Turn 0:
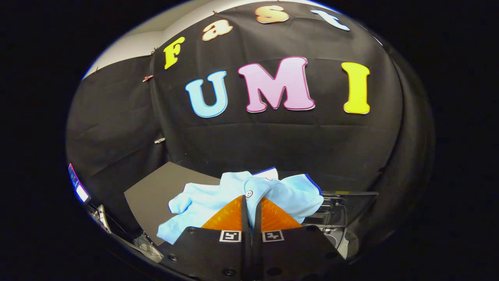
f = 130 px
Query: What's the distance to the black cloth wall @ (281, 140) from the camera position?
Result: Maybe 71.5 centimeters.
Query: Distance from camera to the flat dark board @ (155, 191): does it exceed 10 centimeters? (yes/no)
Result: yes
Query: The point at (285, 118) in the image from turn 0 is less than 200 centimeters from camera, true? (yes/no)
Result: yes
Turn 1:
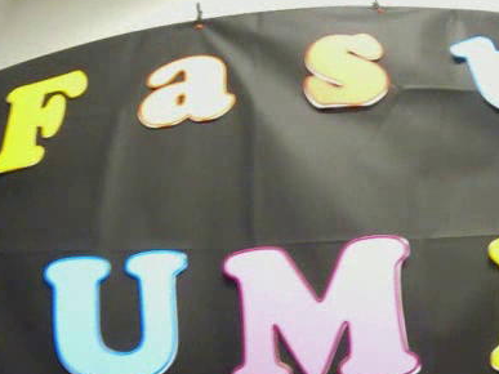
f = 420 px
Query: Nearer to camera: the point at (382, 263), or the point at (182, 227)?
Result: It's the point at (382, 263).
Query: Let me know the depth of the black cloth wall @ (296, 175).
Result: Depth: 90.2 centimeters.
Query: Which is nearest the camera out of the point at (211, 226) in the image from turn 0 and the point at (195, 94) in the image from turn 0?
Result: Closer: the point at (211, 226) in the image from turn 0
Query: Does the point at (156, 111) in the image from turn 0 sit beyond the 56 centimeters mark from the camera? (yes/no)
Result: yes
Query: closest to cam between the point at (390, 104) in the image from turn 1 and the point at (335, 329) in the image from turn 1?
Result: The point at (335, 329) in the image from turn 1, it seems.
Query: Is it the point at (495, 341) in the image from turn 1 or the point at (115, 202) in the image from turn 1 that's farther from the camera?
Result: The point at (115, 202) in the image from turn 1, it's more distant.
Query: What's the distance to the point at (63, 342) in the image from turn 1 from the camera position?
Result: 81.4 centimeters.
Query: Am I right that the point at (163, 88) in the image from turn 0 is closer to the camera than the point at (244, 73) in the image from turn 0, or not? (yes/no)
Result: no
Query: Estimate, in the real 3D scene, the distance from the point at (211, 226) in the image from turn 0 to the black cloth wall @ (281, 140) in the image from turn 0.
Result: Estimated: 67.7 centimeters.
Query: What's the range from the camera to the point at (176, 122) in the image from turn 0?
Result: Estimated at 95.3 centimeters.
